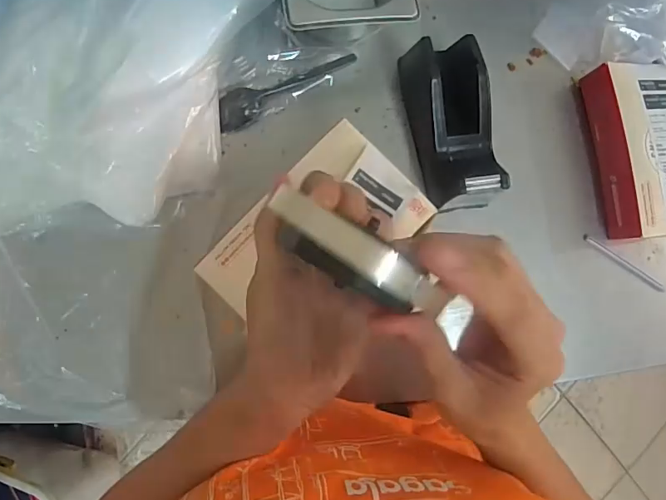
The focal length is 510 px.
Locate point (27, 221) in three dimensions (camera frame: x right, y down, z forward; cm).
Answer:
(-29.4, -3.5, 43.4)

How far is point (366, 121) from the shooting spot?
0.480 m

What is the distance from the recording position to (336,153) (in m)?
0.412

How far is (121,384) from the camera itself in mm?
449

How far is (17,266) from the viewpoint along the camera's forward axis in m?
0.442

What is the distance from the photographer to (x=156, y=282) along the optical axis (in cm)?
46.0

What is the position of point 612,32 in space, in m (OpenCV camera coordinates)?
(0.314, -0.254, 0.478)

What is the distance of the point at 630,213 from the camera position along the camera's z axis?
0.439 metres

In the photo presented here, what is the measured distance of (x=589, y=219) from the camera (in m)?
0.488

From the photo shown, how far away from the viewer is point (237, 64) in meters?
0.468

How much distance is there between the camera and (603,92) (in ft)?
1.491

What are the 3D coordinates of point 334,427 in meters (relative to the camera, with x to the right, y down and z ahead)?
(0.002, 0.117, 0.327)
